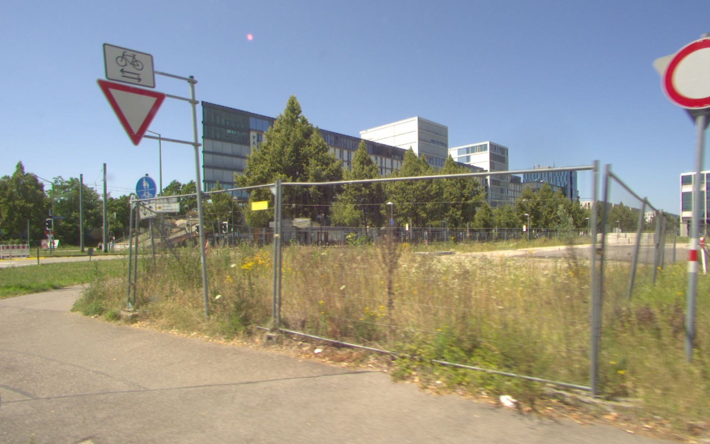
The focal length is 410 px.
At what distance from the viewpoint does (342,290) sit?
5.53m

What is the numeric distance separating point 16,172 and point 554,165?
74177 millimetres

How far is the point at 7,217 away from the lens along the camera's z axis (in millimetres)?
55684

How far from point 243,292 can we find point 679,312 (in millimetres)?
6065

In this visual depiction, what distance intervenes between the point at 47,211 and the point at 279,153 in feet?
149

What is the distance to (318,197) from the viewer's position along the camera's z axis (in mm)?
37660

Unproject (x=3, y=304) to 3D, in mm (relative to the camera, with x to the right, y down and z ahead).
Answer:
(-8241, 1864, 9543)

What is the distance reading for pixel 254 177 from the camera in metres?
36.1

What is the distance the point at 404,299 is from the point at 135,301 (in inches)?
194

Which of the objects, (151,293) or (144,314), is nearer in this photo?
(144,314)

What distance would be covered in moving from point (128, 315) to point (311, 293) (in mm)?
3746

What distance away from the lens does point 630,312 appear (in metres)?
4.86

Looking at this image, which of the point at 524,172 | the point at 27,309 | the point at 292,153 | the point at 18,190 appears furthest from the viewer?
the point at 18,190

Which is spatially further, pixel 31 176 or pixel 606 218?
pixel 31 176

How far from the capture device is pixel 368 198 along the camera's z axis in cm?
4982

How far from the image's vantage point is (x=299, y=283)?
5.31 metres

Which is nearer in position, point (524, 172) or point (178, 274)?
point (524, 172)

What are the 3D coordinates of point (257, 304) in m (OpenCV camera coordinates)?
(-1.39, 1.13, 5.77)

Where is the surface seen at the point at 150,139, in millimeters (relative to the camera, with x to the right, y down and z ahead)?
(-2820, -1087, 5655)

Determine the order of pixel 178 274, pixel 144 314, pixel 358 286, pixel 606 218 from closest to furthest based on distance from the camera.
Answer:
pixel 606 218, pixel 358 286, pixel 144 314, pixel 178 274

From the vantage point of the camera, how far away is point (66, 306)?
8295 mm

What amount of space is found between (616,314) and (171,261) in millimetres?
7832

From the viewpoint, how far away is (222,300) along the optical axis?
5.77 meters
